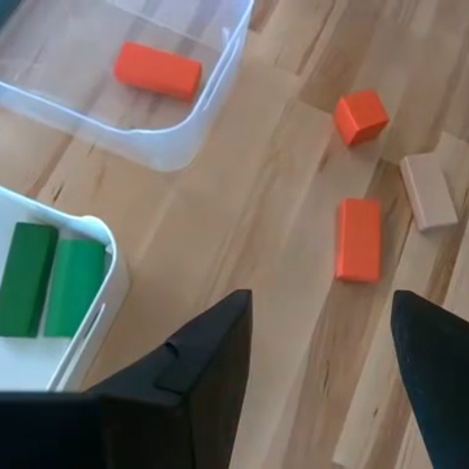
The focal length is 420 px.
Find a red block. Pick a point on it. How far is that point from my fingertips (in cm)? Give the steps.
Where the fingertips would meet: pixel (330, 312), depth: about 11.0 cm
Red block: pixel (159, 69), depth: about 31.5 cm
Forward = object depth - fingertip depth = 31.5 - 11.0 = 20.5 cm
Right of the fingertips: about -10.8 cm
Down from the fingertips: about -14.6 cm
Distance = sqrt(forward^2 + right^2 + down^2) = sqrt(20.5^2 + (-10.8)^2 + (-14.6)^2) = 27.4 cm
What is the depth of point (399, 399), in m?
0.30
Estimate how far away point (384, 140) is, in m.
0.35
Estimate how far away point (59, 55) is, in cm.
32.6
